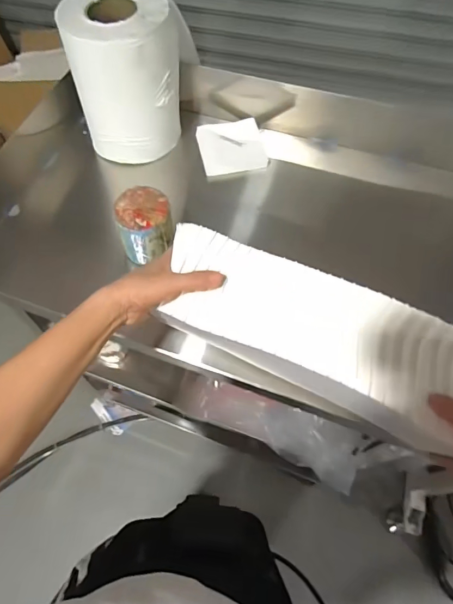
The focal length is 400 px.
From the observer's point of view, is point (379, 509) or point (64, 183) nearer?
point (64, 183)

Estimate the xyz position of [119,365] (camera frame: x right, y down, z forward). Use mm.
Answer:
(-277, 162, 1029)

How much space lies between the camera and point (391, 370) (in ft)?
1.423

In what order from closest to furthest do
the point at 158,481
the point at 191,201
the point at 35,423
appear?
the point at 35,423 < the point at 191,201 < the point at 158,481

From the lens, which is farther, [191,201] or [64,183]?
[191,201]

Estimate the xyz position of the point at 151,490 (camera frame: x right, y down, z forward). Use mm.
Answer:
(-256, 628, 1366)

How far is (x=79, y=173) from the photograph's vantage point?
2.703 feet

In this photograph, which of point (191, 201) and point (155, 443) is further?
point (155, 443)

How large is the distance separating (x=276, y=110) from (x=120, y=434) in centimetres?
112.3

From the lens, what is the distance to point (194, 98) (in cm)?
77.9

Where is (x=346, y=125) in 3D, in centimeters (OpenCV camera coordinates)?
(22.4, -33.6, 77.1)

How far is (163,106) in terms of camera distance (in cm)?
66.2

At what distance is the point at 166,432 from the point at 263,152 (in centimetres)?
99.9

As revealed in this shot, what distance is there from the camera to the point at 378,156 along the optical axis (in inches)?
31.14

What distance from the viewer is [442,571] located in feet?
3.974

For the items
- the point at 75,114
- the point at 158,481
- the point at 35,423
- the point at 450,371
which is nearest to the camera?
the point at 35,423

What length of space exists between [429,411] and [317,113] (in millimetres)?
572

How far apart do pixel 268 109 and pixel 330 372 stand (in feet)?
1.810

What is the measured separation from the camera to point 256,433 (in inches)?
36.47

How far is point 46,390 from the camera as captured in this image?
14.72 inches

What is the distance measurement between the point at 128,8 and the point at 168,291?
1.522 ft

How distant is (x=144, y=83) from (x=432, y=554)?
142.7 centimetres

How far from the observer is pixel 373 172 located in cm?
80.1
